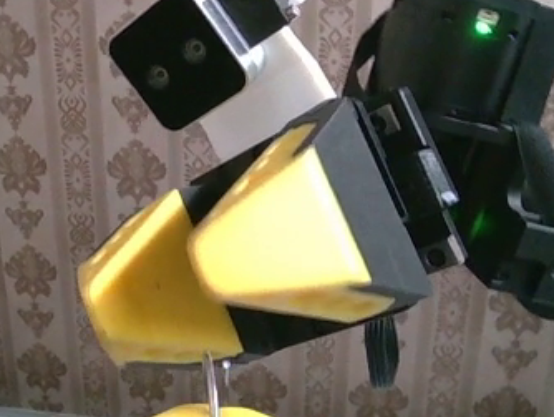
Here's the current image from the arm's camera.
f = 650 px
Say which is more distant from the camera: the point at (257, 250) or the point at (203, 353).
the point at (203, 353)
Which of the two, the point at (130, 256) or the point at (241, 100), is further from the camera?
the point at (241, 100)
Is the point at (108, 318) at a shallower depth than the point at (299, 77)?
yes
Estimate, in the real 3D scene, the distance from the point at (241, 100) to the point at (299, 77). No need to be exact.
22 mm
Tell me how far it is between the point at (257, 250) and the point at (108, 318). No need to be exact.
50 mm
Give me the range from the camera to the point at (150, 82). No need to be exact.
227 mm
Measure how far the point at (130, 256) and the point at (150, 82) are from each other. No need to be exact.
74 mm
